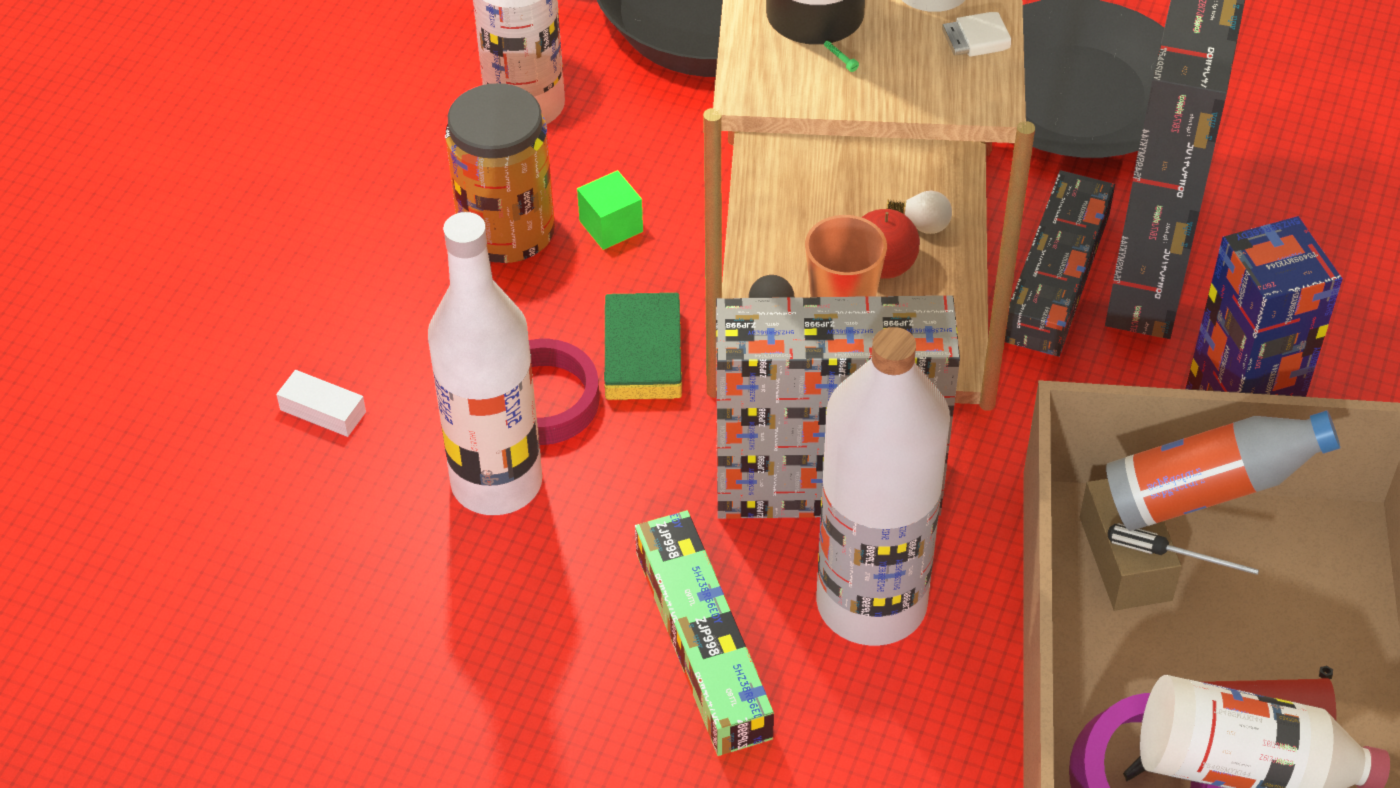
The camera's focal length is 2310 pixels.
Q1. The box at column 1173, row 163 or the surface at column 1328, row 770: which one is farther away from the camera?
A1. The box at column 1173, row 163.

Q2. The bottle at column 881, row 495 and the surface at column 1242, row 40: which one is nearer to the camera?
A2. The bottle at column 881, row 495.

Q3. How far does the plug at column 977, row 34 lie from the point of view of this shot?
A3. 1.75 m.

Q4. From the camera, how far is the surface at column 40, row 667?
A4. 1.79 m.

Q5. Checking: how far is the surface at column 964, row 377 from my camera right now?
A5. 1.95 m.

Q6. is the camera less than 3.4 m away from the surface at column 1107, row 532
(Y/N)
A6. Y.

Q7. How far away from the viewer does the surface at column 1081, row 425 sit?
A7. 1.84 m.

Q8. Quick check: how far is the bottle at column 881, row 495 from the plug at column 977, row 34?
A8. 0.37 m.

